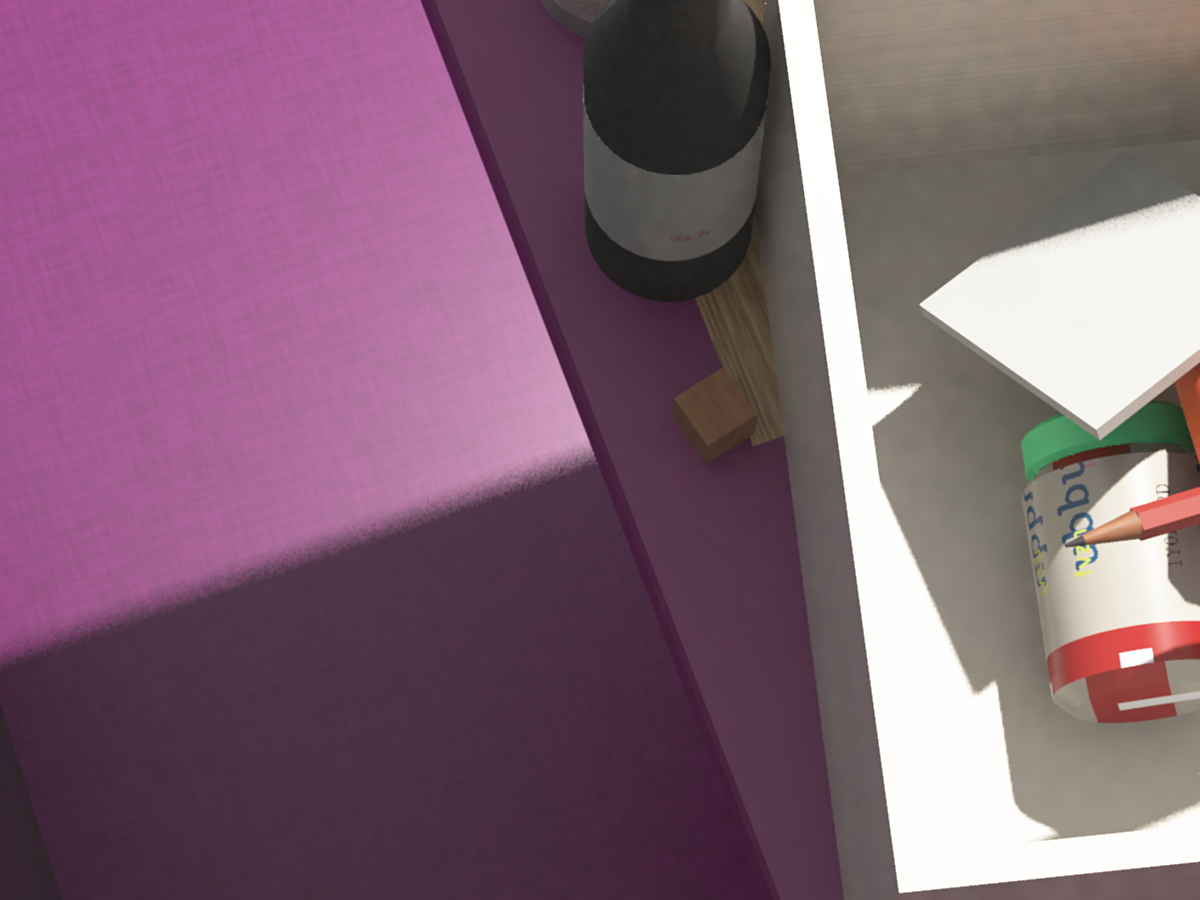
distance camera the jar seen at (1115, 590)
(in inches) Answer: 42.7 inches
Which object lies further away from the lens, the point at (314, 660) or the cube seen at (714, 415)? Answer: the point at (314, 660)
What is the depth value of the tile seen at (1089, 296)? (in inches) Answer: 43.4 inches
Tell me the distance between the camera and the point at (1185, 730). (in inches) Answer: 44.6 inches
Is the point at (1098, 886) less than 20 inches out from the lens? (yes/no) Answer: no
